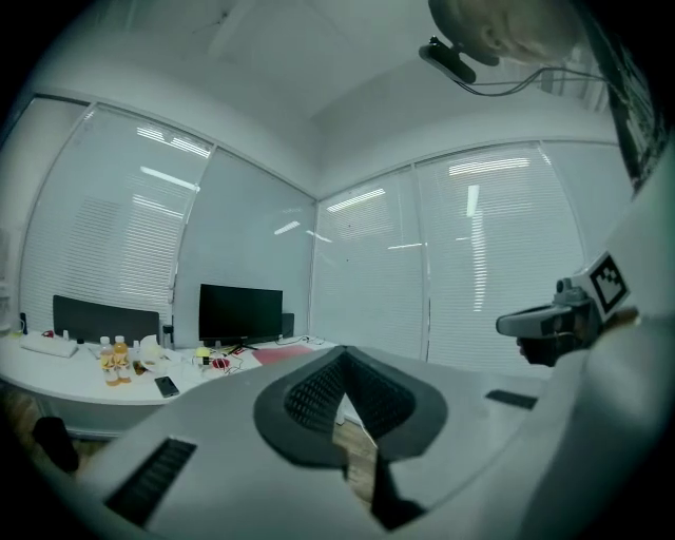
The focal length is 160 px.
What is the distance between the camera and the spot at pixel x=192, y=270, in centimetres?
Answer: ~89.6 centimetres
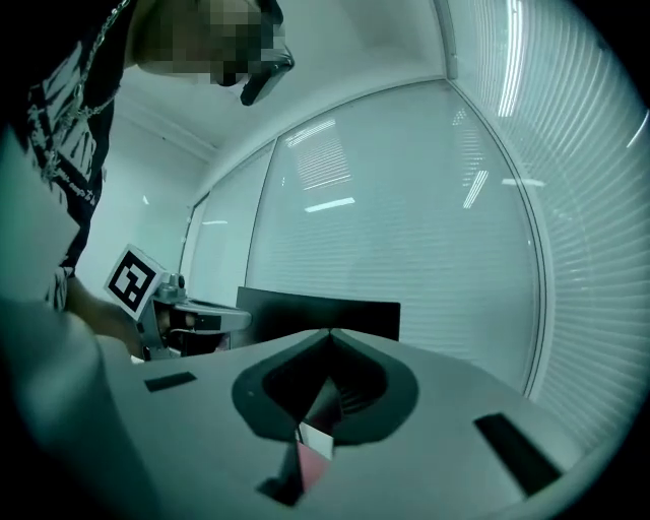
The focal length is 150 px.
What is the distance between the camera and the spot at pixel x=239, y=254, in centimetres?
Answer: ~91.3 centimetres
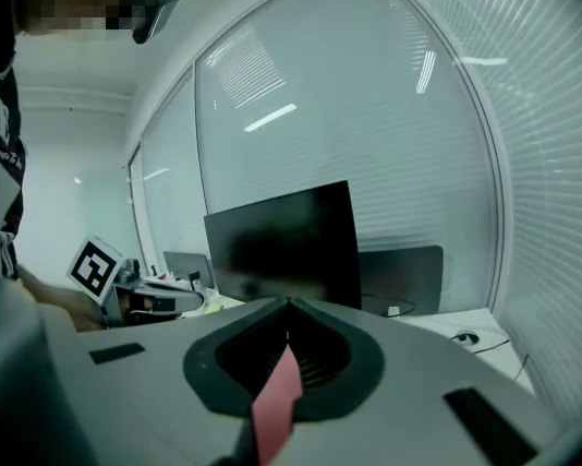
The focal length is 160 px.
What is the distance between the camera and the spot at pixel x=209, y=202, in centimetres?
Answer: ~87.2 centimetres
